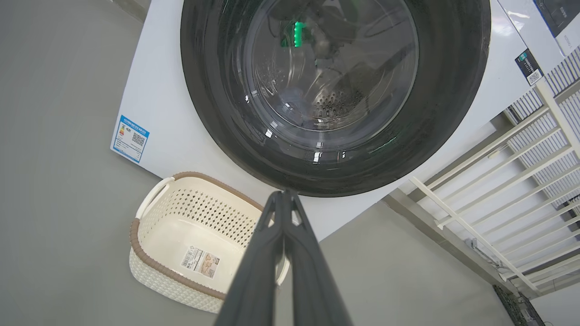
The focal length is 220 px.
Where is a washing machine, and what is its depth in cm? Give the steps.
Location: (311, 96)
Endpoints: (117, 119), (490, 119)
Size in pixels = 490 − 117 = 373 px
True size ≈ 70.2 cm
Depth = focal length × true size / size in pixels = 220 × 70.2 / 373 = 41.4 cm
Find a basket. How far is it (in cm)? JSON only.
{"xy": [196, 218], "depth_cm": 51.4}
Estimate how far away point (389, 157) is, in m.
0.390
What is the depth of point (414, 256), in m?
1.145
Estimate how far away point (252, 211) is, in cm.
51.2
